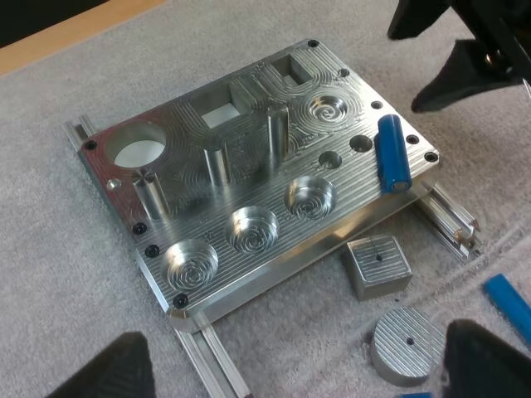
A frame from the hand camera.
Operator: Which of the two, the machined aluminium fixture plate at (262, 182) or the round ribbed aluminium disc, is physically smaller?
Robot: round ribbed aluminium disc
Operator: Is the blue cylinder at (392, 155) narrow enough to fit between fingers that open to 3.5 cm? (Y/N)
Robot: Y
Operator: Against the round ribbed aluminium disc, is the machined aluminium fixture plate at (262, 182) positioned right or left in this shot?
Robot: left
Operator: vertically in the picture, does the machined aluminium fixture plate at (262, 182) go down or up to reach the round ribbed aluminium disc?
Robot: down
Operator: To bring the machined aluminium fixture plate at (262, 182) to the blue cylinder, should the robot move it toward the left or the right side of the image?
Robot: right
